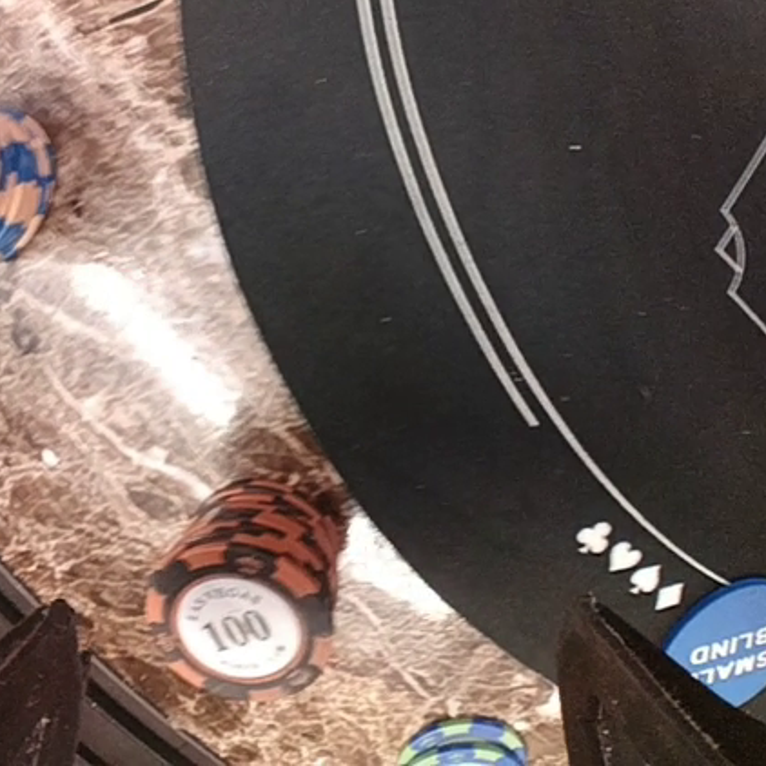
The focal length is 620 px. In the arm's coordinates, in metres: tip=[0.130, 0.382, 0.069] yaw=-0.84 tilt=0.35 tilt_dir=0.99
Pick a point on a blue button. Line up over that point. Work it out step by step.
Blue button: at (732, 639)
Going straight down, the gripper lands at: (334, 574)
Offset right in the image ~ 0.113 m
Offset up in the image ~ -0.041 m
Image right, in the arm's axes = (cos(yaw), sin(yaw)) = (cos(-0.84), sin(-0.84)) = (0.667, -0.745)
Image up, in the arm's axes = (-sin(yaw), cos(yaw)) = (0.745, 0.667)
Move = offset right * image right + offset up * image up = 0.113 * (0.667, -0.745) + (-0.041) * (0.745, 0.667) = (0.045, -0.112) m
New position = tip + move = (0.130, 0.382) + (0.045, -0.112) = (0.175, 0.270) m
Distance to move = sqrt(0.045**2 + (-0.112)**2) = 0.121 m
Already lined up (within 0.02 m)? 0.121 >= 0.02, so no
